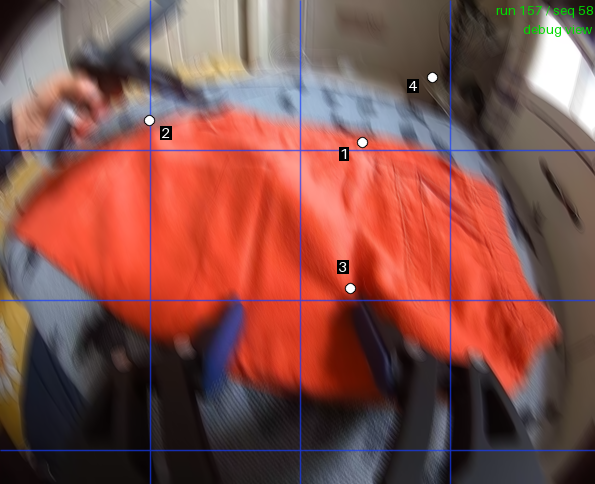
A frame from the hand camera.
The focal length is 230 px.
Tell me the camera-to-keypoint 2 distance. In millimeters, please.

303 millimetres.

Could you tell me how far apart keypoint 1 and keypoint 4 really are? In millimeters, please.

770 millimetres.

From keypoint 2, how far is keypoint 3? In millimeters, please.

432 millimetres.

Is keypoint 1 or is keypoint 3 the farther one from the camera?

Keypoint 1.

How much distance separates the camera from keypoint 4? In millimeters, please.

574 millimetres.

